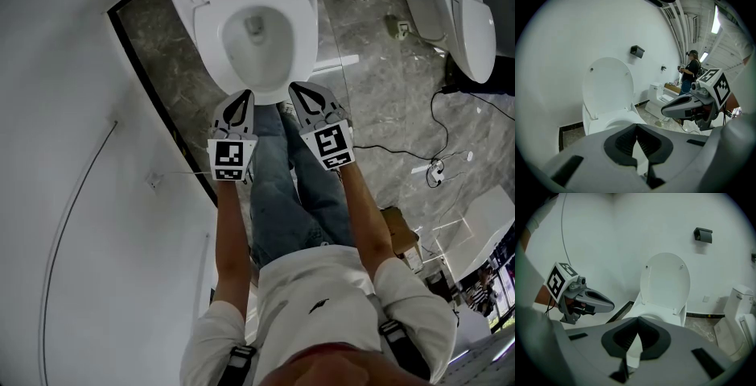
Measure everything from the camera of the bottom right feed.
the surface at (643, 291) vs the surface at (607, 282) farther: The surface at (607, 282).
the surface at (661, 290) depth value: 41 cm.
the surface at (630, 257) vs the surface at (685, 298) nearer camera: The surface at (685, 298).
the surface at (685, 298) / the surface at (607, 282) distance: 85 cm.
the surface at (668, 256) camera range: 32 cm.
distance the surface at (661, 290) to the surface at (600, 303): 39 cm.
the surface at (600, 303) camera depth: 11 cm.
